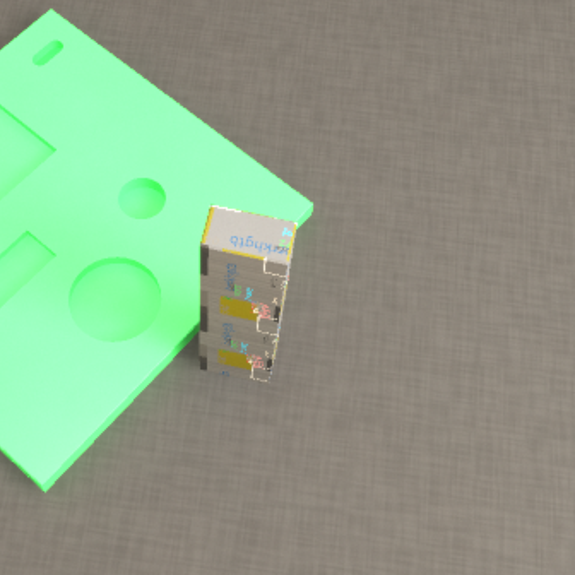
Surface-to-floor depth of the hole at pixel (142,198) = 0.9 centimetres
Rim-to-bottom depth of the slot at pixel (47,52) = 0.6 centimetres
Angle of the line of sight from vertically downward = 25 degrees
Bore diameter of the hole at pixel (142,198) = 2.4 centimetres
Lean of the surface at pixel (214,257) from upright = 1 degree
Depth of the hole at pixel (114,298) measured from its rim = 0.7 centimetres
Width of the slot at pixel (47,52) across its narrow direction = 0.9 centimetres
